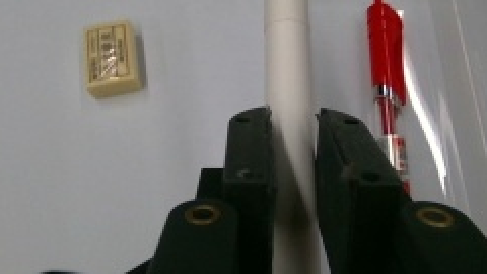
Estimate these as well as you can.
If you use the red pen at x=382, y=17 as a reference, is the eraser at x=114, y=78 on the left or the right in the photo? Left.
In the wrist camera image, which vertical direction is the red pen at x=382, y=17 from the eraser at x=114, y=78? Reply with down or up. Up.
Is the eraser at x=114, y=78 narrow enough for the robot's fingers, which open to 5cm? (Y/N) Y.
